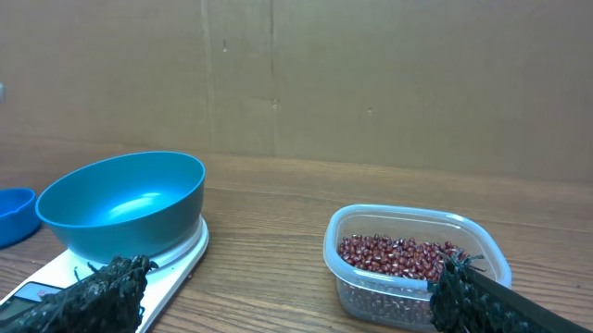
<question>Does a leftward nudge carry the scale located at x=54, y=277 away from the centre or toward the centre of the image?</question>
<answer>Away from the centre</answer>
<question>If you covered the half of the photo that does show the part of the bowl located at x=120, y=208, which half would stay visible, right or left?</question>
<answer>Right</answer>
